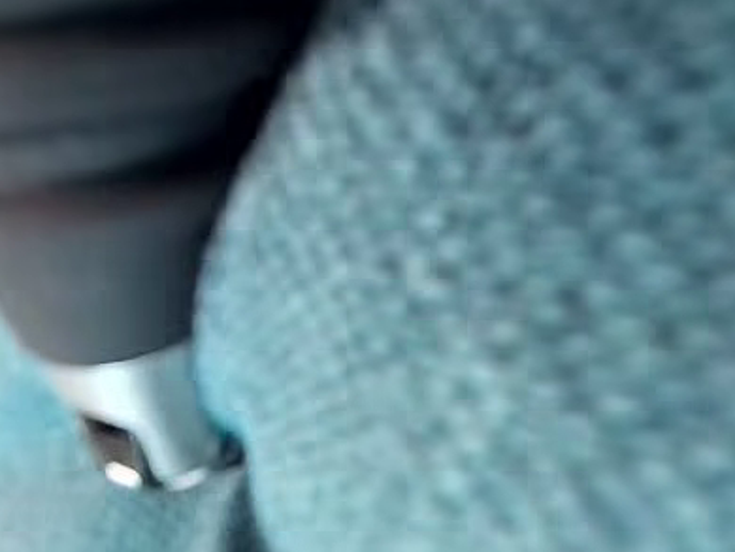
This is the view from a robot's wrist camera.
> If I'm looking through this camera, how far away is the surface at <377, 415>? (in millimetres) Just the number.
87
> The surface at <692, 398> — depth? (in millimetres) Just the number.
67
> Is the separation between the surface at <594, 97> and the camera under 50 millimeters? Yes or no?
No
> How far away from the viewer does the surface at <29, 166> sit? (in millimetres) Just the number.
78
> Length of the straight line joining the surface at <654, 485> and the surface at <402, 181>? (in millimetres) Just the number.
51
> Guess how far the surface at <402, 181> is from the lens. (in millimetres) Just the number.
86
